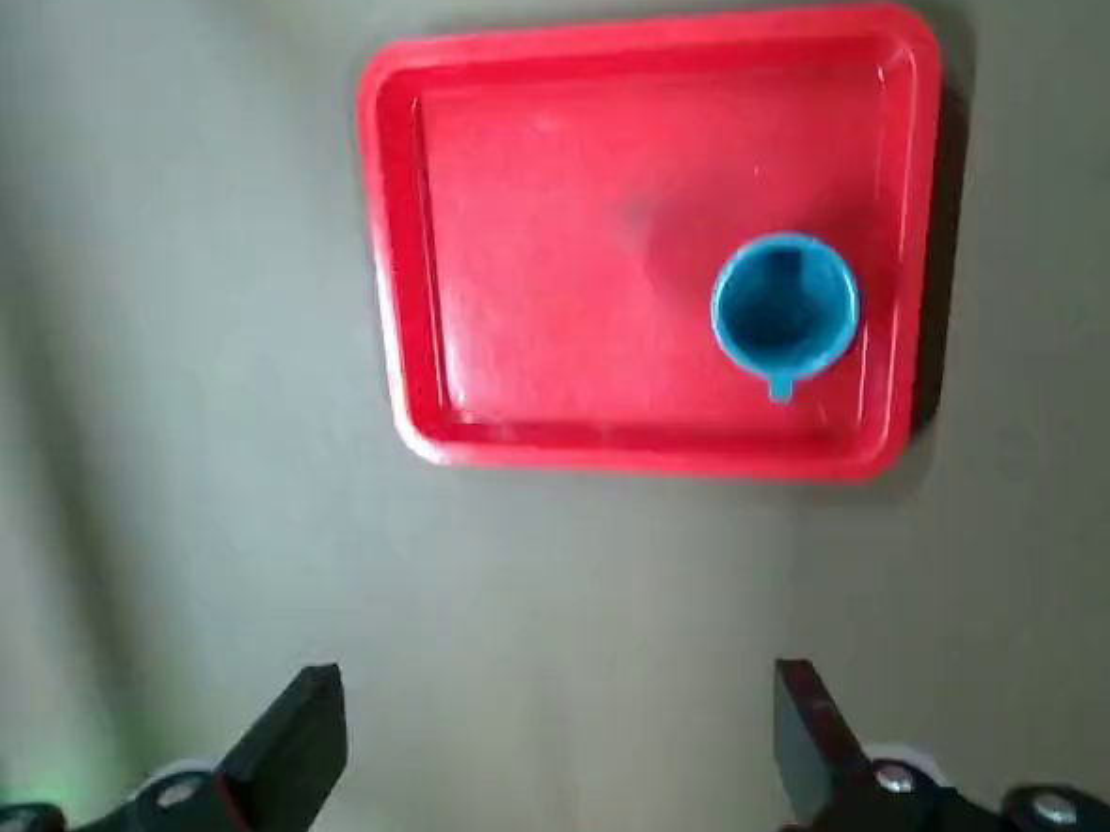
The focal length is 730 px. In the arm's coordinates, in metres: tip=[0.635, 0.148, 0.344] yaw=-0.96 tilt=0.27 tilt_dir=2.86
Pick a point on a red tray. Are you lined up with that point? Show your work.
Red tray: pixel (563, 241)
Going straight down, the gripper lands at: (702, 355)
Offset right in the picture ≈ -0.090 m
Offset up in the picture ≈ 0.072 m
Picture right, in the arm's axes = (cos(yaw), sin(yaw)) = (cos(-0.96), sin(-0.96)) = (0.574, -0.819)
Picture up, in the arm's axes = (-sin(yaw), cos(yaw)) = (0.819, 0.574)
Move = offset right × picture right + offset up × picture up = -0.090 × (0.574, -0.819) + 0.072 × (0.819, 0.574) = (0.007, 0.115) m
Goal = tip + move = (0.635, 0.148) + (0.007, 0.115) = (0.642, 0.263) m
Distance to move = √(0.007² + 0.115²) = 0.115 m
Lined up (within 0.02 m)? 0.115 ≥ 0.02, so no
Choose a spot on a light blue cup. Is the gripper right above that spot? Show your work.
Light blue cup: pixel (783, 309)
Going straight down, the gripper lands at: (702, 355)
Offset right in the picture ≈ 0.049 m
Offset up in the picture ≈ 0.032 m
Picture right, in the arm's axes = (cos(yaw), sin(yaw)) = (cos(-0.96), sin(-0.96)) = (0.574, -0.819)
Picture up, in the arm's axes = (-sin(yaw), cos(yaw)) = (0.819, 0.574)
Move = offset right × picture right + offset up × picture up = 0.049 × (0.574, -0.819) + 0.032 × (0.819, 0.574) = (0.054, -0.022) m
Goal = tip + move = (0.635, 0.148) + (0.054, -0.022) = (0.689, 0.126) m
Distance to move = √(0.054² + (-0.022)²) = 0.058 m
Lined up (within 0.02 m)? 0.058 ≥ 0.02, so no
